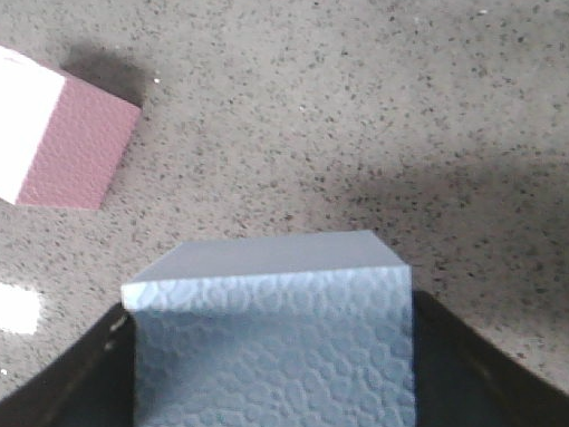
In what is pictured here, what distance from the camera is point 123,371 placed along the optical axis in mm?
101

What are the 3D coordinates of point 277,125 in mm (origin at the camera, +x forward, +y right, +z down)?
(264, -4, -43)

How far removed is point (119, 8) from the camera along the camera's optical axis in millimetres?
295

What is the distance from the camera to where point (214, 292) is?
0.375 feet

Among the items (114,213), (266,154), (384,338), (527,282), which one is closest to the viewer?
(384,338)

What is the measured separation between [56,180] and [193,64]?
0.090m

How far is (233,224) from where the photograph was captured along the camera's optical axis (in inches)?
10.53

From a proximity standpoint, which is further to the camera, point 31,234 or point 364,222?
point 31,234

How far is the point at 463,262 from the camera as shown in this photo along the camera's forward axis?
23.7 cm

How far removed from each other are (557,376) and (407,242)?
0.076 metres

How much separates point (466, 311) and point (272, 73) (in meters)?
0.140

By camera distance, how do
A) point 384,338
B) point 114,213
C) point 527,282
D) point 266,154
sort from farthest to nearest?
point 114,213, point 266,154, point 527,282, point 384,338

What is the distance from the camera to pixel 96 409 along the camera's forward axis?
8.9 cm

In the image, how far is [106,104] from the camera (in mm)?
260

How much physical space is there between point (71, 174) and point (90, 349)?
18.6cm

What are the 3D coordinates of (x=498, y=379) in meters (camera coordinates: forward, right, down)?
(0.083, 0.031, 0.024)

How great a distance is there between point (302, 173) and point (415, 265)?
0.066 meters

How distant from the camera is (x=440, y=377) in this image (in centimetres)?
9.7

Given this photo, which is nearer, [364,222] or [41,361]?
[364,222]

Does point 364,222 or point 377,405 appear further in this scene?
point 364,222

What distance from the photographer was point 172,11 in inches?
11.23

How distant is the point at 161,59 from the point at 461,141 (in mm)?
157

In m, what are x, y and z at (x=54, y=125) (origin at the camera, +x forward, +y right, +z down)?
(0.236, -0.101, -0.038)
